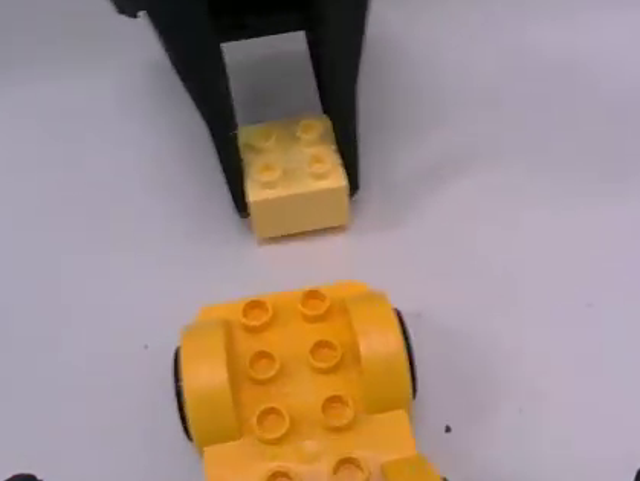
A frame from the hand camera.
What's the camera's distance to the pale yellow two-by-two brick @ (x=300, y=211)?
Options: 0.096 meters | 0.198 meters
0.198 meters
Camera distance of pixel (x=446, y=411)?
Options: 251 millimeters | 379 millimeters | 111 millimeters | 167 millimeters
167 millimeters
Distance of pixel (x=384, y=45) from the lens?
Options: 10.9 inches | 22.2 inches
10.9 inches
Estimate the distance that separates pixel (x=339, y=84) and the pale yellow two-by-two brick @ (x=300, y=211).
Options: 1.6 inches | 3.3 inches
1.6 inches
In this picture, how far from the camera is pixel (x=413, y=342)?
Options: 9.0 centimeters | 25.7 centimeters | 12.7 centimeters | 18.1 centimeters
18.1 centimeters
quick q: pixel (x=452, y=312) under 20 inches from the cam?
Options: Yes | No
Yes
